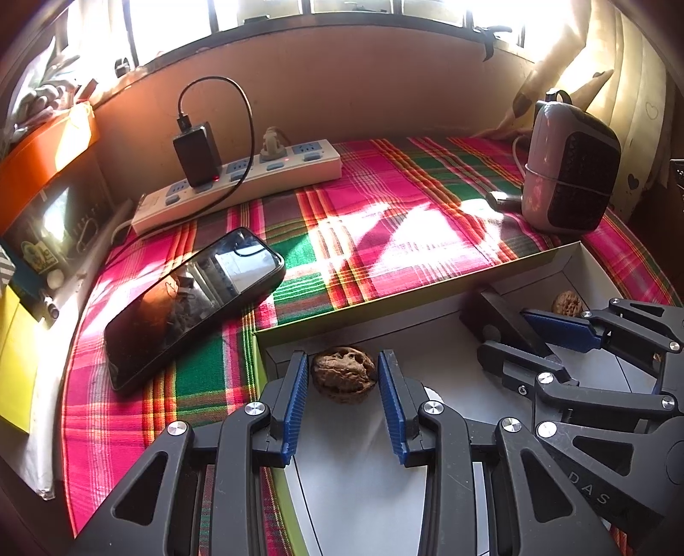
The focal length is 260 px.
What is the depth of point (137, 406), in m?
0.124
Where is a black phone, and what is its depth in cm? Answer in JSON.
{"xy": [192, 300], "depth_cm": 16.5}
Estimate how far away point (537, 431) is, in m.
0.062
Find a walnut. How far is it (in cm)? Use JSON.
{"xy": [344, 374], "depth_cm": 11.1}
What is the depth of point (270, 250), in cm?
18.8
